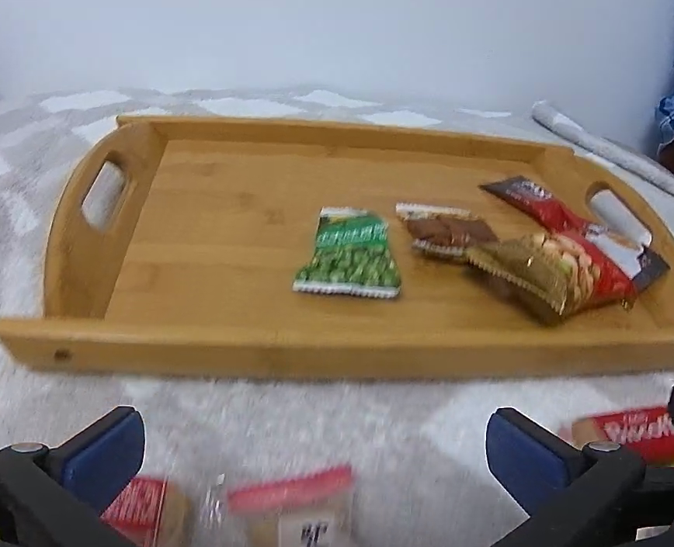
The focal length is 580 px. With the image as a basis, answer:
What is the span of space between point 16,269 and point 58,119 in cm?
25.9

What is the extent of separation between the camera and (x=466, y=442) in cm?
23.7

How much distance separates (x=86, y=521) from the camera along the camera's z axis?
0.070 m

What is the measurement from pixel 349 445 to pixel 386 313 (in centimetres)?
7.7

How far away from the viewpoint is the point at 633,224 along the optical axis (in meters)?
0.369

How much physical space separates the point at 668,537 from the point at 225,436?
0.189 metres

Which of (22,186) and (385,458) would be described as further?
(22,186)

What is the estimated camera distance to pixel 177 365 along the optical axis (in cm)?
23.7

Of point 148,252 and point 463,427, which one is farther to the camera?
point 148,252

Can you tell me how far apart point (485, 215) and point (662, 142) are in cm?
50.2

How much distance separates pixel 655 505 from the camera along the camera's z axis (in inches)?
3.23

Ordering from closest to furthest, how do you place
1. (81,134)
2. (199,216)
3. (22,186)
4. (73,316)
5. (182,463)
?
(182,463), (73,316), (199,216), (22,186), (81,134)

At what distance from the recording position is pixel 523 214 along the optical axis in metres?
0.390

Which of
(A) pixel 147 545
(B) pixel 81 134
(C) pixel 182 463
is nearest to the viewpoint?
(A) pixel 147 545

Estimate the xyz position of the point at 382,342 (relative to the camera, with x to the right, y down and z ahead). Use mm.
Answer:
(19, 29, 240)

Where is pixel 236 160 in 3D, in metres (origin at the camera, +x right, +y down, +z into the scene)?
(-0.072, -0.081, 0.406)

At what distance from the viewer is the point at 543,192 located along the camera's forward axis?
0.394 meters

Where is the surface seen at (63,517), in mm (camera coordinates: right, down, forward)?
(-38, 34, 70)

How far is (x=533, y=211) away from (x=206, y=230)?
217mm

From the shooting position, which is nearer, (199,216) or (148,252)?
(148,252)

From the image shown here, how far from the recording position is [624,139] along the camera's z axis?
76.2 cm

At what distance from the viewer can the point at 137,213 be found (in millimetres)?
333

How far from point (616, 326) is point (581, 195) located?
0.143m
